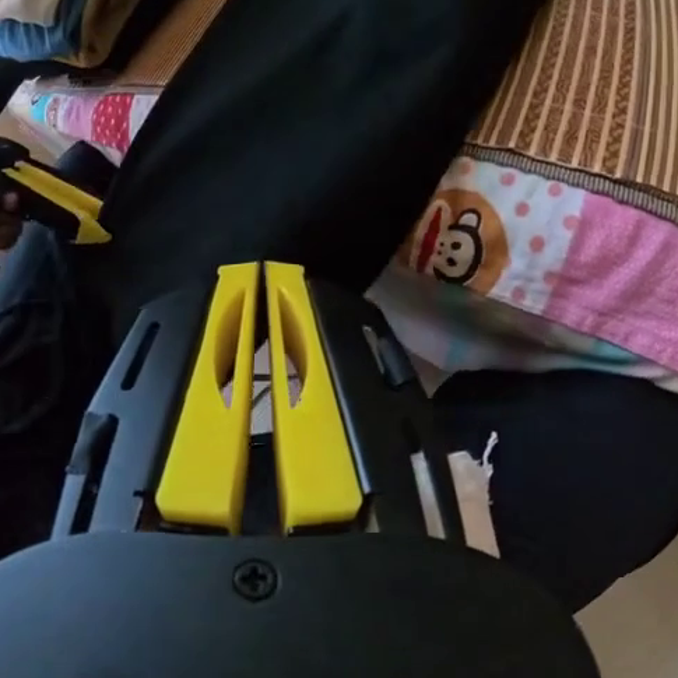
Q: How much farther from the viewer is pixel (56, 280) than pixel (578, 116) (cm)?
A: 14.4
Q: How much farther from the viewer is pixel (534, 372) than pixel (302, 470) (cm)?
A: 16.9
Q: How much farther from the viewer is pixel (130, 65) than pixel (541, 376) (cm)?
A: 12.0
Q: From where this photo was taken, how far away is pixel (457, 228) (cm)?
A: 21.2
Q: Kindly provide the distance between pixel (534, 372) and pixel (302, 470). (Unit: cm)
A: 21.4
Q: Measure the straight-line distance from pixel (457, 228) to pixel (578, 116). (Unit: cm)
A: 9.7
